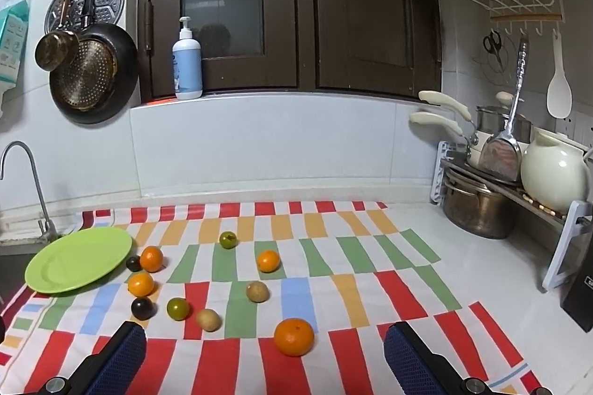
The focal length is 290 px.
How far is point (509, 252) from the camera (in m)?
0.441
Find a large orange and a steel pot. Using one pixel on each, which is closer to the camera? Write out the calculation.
Large orange: pixel (293, 335), depth ≈ 27.8 cm
Steel pot: pixel (481, 212), depth ≈ 48.6 cm
Depths: 27.8 < 48.6
Closer to the camera: large orange
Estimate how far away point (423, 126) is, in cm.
58.9
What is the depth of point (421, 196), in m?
0.659
